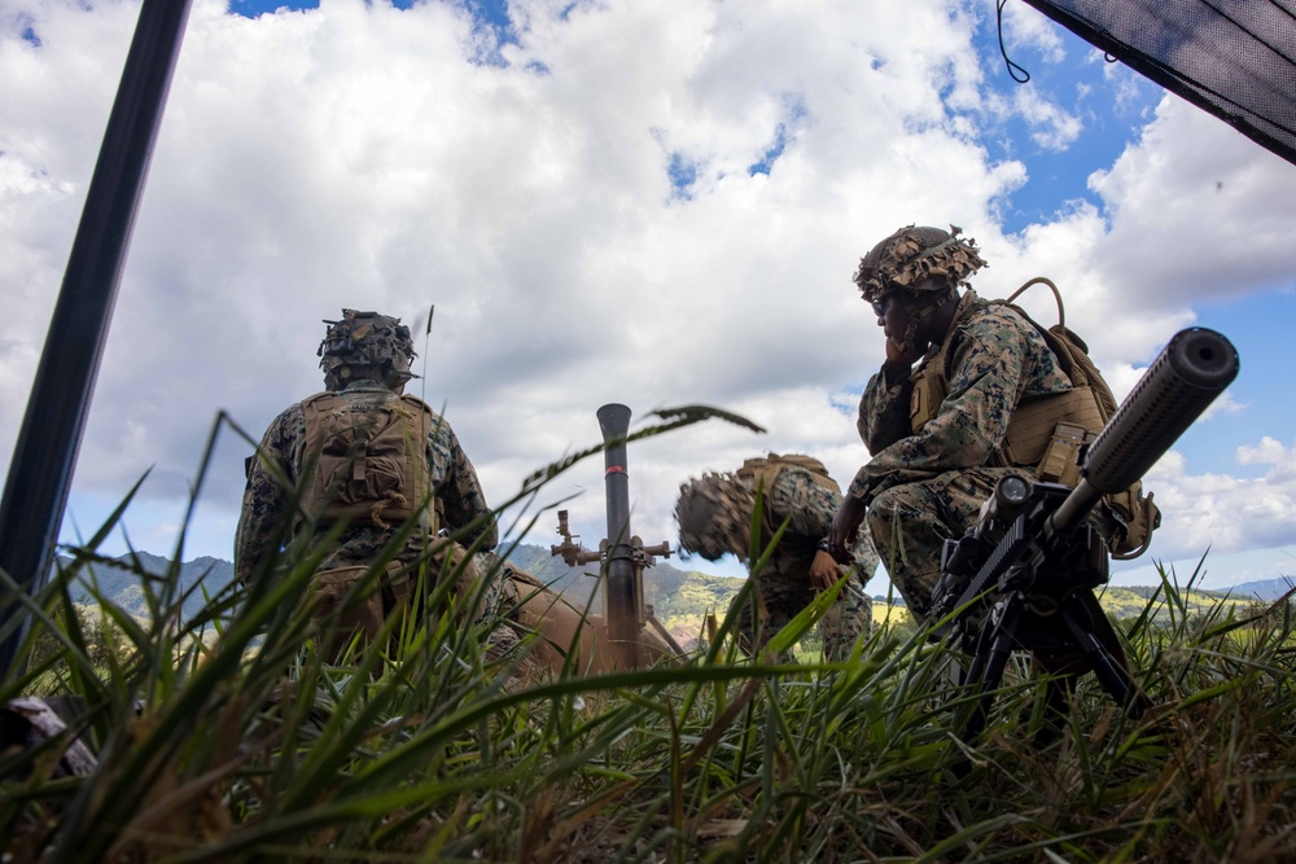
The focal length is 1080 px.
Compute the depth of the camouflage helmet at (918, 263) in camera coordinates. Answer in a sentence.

From where the picture was taken, the camouflage helmet at (918, 263) is about 2348 mm away.

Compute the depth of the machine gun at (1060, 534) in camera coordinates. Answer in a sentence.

From where the picture was taken, the machine gun at (1060, 534) is about 1202 mm away.

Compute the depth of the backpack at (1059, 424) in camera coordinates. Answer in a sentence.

From where the picture was taken, the backpack at (1059, 424) is about 2114 mm away.

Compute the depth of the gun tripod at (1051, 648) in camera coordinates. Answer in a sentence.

From where the picture was taken, the gun tripod at (1051, 648) is about 1255 mm away.

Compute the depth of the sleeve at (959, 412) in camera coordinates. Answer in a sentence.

From where the picture was taken, the sleeve at (959, 412) is about 2039 mm away.

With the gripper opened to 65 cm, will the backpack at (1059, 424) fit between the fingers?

yes

